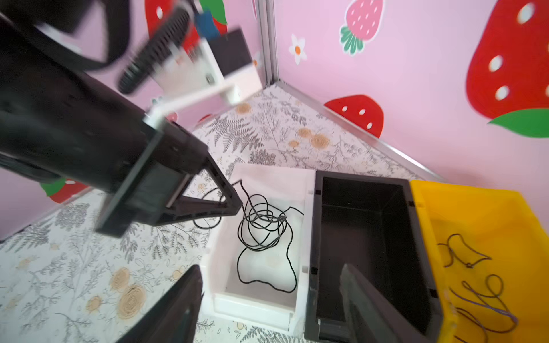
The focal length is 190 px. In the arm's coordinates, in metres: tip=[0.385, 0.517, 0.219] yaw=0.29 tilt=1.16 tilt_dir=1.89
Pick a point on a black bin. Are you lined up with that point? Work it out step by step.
Black bin: pixel (315, 222)
Where the gripper would land if it went straight down: (279, 310)
Gap right in the image ≈ 0.047 m
Gap up in the image ≈ 0.079 m
Image right, in the arm's axes = (cos(yaw), sin(yaw)) = (cos(0.29), sin(0.29)) = (0.958, 0.286)
Image up, in the arm's axes = (-sin(yaw), cos(yaw)) = (-0.286, 0.958)
Move = gap right × image right + gap up × image up = 0.047 × (0.958, 0.286) + 0.079 × (-0.286, 0.958) = (0.022, 0.089) m
Target = tip + move = (0.385, 0.517) + (0.022, 0.089) = (0.407, 0.606) m
Distance to move = √(0.022² + 0.089²) = 0.092 m
Lined up (within 0.02 m)? 0.092 ≥ 0.02, so no
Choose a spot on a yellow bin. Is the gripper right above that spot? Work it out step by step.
Yellow bin: pixel (475, 207)
Where the gripper would land if it went straight down: (279, 310)
Gap right in the image ≈ 0.257 m
Gap up in the image ≈ 0.095 m
Image right, in the arm's axes = (cos(yaw), sin(yaw)) = (cos(0.29), sin(0.29)) = (0.958, 0.286)
Image up, in the arm's axes = (-sin(yaw), cos(yaw)) = (-0.286, 0.958)
Move = gap right × image right + gap up × image up = 0.257 × (0.958, 0.286) + 0.095 × (-0.286, 0.958) = (0.219, 0.165) m
Target = tip + move = (0.385, 0.517) + (0.219, 0.165) = (0.604, 0.682) m
Distance to move = √(0.219² + 0.165²) = 0.274 m
Lined up (within 0.02 m)? 0.274 ≥ 0.02, so no
